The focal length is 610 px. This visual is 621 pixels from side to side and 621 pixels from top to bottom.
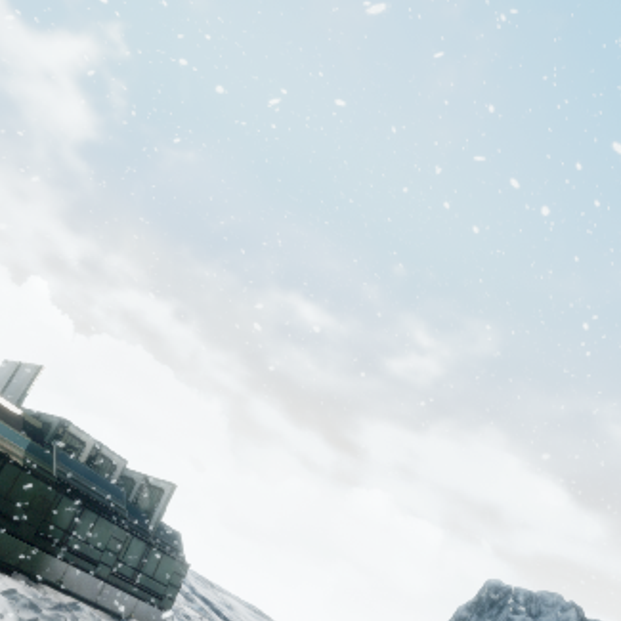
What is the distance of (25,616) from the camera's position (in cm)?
1487

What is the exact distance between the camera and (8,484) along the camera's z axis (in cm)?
1840

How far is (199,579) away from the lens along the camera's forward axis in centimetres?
5698

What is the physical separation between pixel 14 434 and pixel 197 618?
2170 cm

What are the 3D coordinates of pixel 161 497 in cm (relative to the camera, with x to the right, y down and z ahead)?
(-611, 733, 2430)

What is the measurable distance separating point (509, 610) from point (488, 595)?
2.39m

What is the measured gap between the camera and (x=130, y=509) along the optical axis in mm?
23407

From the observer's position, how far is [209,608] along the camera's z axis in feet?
146

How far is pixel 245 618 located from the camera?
52.4 meters

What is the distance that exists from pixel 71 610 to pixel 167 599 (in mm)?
7899

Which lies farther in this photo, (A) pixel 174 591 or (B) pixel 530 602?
(B) pixel 530 602

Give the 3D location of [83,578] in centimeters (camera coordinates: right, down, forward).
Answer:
(-788, 902, 2071)

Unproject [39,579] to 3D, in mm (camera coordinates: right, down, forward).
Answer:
(-8850, 8597, 19380)

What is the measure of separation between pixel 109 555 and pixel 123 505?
5.61 ft

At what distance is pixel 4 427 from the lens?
1926 centimetres

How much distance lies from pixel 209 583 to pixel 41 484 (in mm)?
45581

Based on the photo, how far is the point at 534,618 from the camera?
36.6 metres

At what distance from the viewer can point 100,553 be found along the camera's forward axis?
2125 centimetres

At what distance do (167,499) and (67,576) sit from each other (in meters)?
4.78
